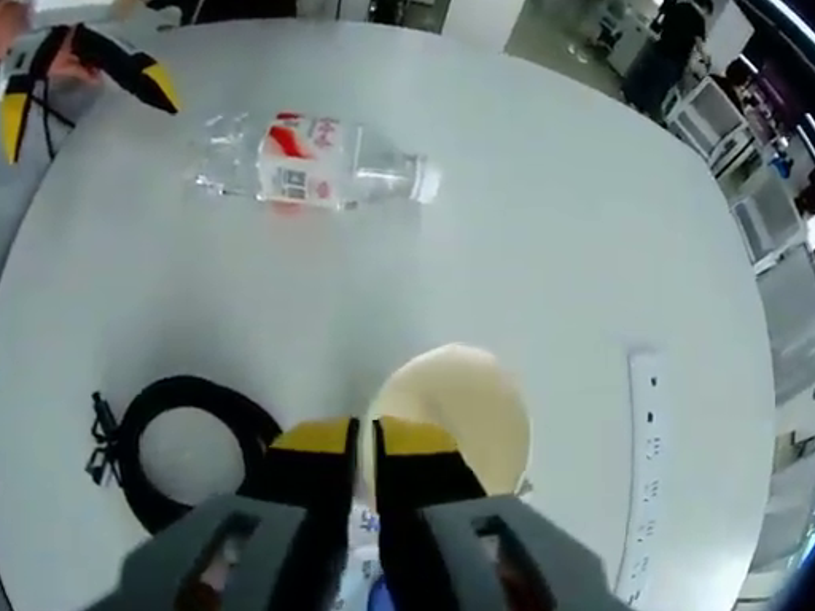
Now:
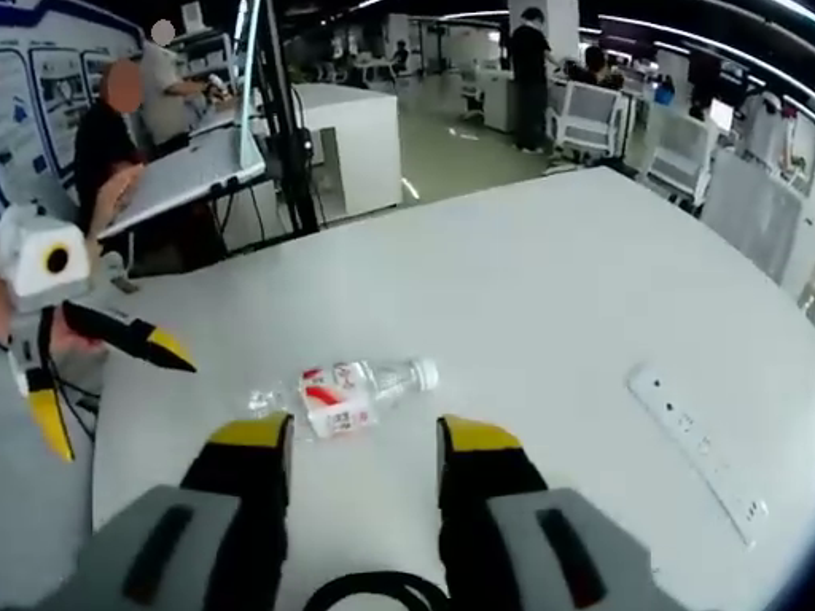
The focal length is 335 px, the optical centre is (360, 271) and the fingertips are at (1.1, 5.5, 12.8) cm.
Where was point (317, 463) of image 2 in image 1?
[239, 226]
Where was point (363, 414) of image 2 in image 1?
[325, 186]
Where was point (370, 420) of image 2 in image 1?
[330, 201]
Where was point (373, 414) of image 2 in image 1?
[338, 193]
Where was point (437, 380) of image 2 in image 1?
[434, 195]
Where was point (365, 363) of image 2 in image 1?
[360, 131]
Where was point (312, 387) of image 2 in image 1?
[280, 128]
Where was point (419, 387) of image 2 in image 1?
[409, 191]
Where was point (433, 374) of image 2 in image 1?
[433, 185]
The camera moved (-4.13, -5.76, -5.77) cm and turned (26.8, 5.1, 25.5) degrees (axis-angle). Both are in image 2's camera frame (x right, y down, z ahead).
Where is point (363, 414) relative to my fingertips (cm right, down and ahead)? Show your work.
Match in image 1: (325, 186)
Lens distortion: small
Corrected for the turn = (325, 186) rotated by (-26.8, -5.1, -25.5) degrees = (296, 371)
Parallax in x = 296 - 363 = -67 px
Pixels from centre = 296 - 360 = -64 px
Depth = (focal length * move right - pixels from centre * move ahead) / parallax = (335 * (-4.13) - (-64) * (-5.77)) / (-67) = (-1383.55 - 369.28) / (-67) = -1752.83 / (-67) = 26.2 cm
Right of the camera ~ 0.3 cm
Down from the camera ~ 11.9 cm
From the fingertips = (right, down, depth) - fingertips = (0.3, 11.9, 26.2) - (1.1, 5.5, 12.8) = (-0.8, 6.4, 13.4) cm
Between the fingers? no
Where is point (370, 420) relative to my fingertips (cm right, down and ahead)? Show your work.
Match in image 1: (330, 201)
Lens distortion: small
Corrected for the turn = (330, 201) rotated by (-26.8, -5.1, -25.5) degrees = (306, 384)
Parallax in x = 306 - 370 = -64 px
Pixels from centre = 306 - 360 = -54 px
Depth = (focal length * move right - pixels from centre * move ahead) / parallax = (335 * (-4.13) - (-54) * (-5.77)) / (-64) = (-1383.55 - 311.58) / (-64) = -1695.13 / (-64) = 26.5 cm
Right of the camera ~ 0.8 cm
Down from the camera ~ 12.7 cm
From the fingertips = (right, down, depth) - fingertips = (0.8, 12.7, 26.5) - (1.1, 5.5, 12.8) = (-0.3, 7.2, 13.7) cm
Between the fingers? no
